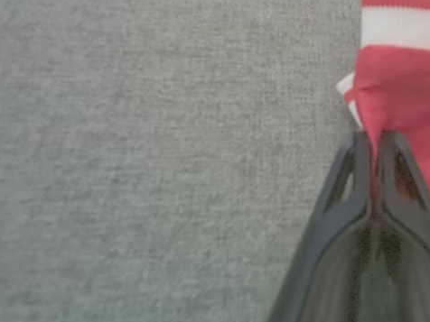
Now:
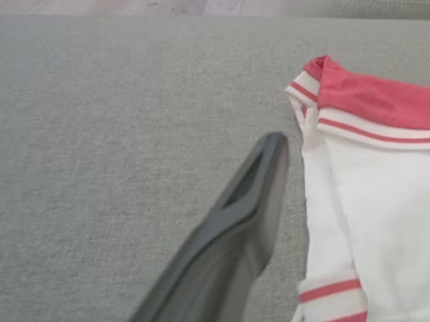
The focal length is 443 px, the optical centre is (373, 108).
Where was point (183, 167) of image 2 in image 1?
[179, 156]
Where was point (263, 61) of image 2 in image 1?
out of view
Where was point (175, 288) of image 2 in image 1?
on the gripper
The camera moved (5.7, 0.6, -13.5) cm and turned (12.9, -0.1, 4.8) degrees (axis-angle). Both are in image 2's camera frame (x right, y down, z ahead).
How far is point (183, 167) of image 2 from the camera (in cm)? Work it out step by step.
In image 1: (179, 156)
Lens distortion: small
With the camera's turn undone = (179, 156) rotated by (-12.9, 0.1, -4.8) degrees = (178, 279)
Parallax in y = 279 − 167 = 112 px
Pixels from centre = 279 − 108 = 171 px
Depth = (focal length × move down − pixels from centre × move ahead) ÷ parallax = (443 × 0.6 − 171 × (-13.5)) ÷ 112 = (265.8 − (-2308.5)) ÷ 112 = 2574.3 ÷ 112 = 23.0 cm
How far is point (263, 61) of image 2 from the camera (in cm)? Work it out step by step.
In image 1: out of view, so can't triangulate
Estimated depth ≈ 33.5 cm
